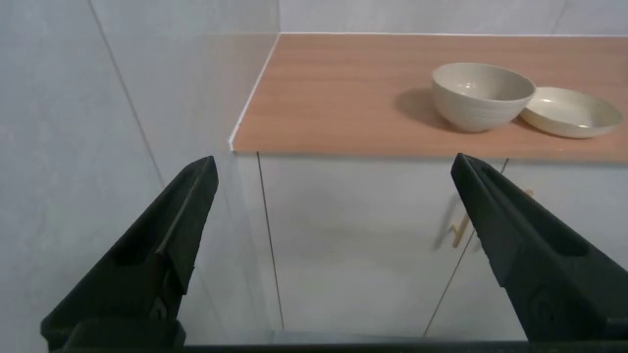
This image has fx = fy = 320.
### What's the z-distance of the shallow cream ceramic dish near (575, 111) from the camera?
53.0 centimeters

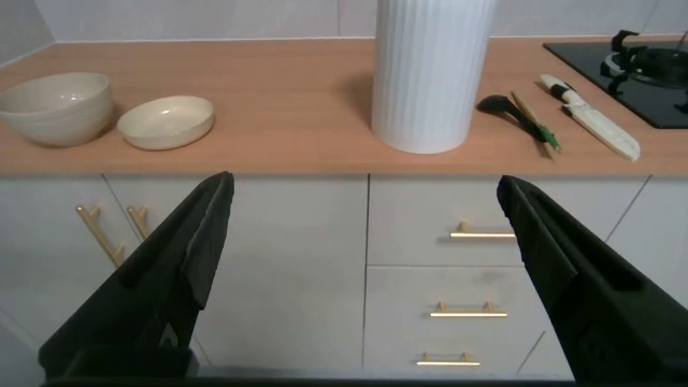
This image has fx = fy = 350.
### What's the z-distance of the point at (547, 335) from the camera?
76.2 centimeters

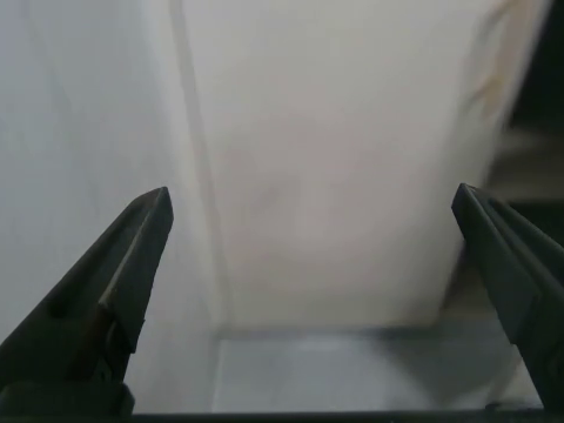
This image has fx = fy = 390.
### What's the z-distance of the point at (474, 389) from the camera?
74.4 centimeters

